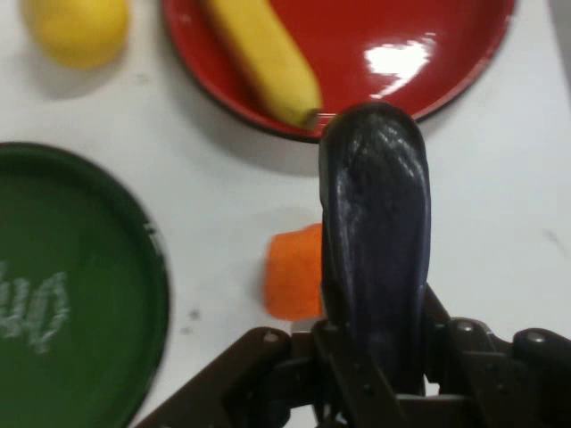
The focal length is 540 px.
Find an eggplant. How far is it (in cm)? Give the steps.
Position in the image: (373, 167)
Opposite edges: (323, 247), (429, 247)
Size in the image = 429 - 323 = 106 px
True size ~ 3.1 cm
Distance from the camera = focal length * true size / size in the image = 540 * 3.1 / 106 = 15.8 cm
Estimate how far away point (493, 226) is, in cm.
36.9
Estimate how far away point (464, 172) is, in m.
0.375
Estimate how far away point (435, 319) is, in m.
0.151
